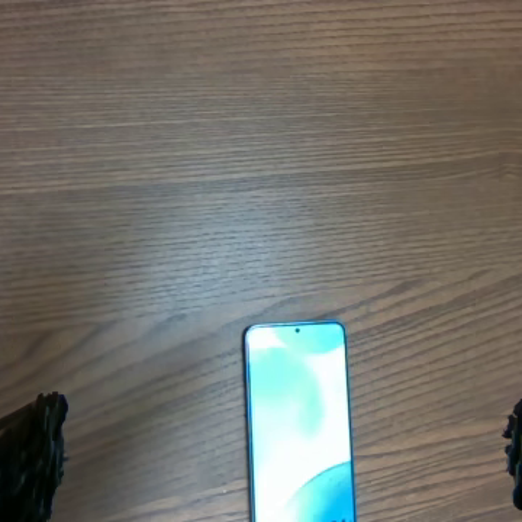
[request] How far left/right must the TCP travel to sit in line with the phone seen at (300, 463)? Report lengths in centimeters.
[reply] 0.7 right
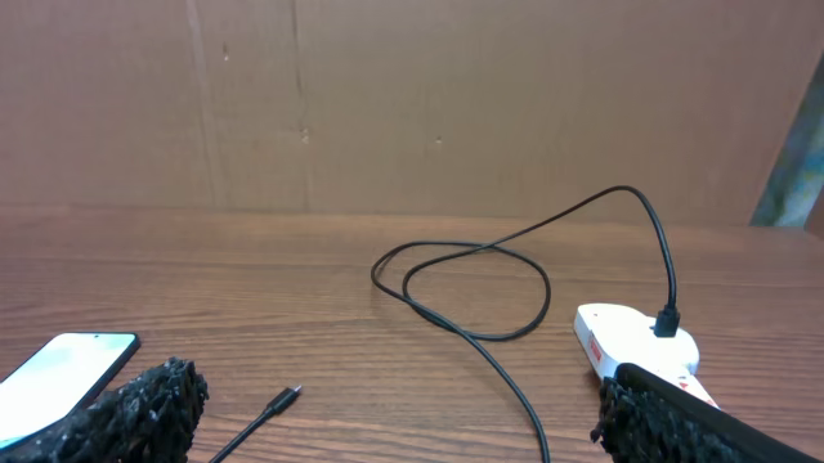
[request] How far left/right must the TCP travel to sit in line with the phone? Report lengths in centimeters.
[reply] 27.2 left
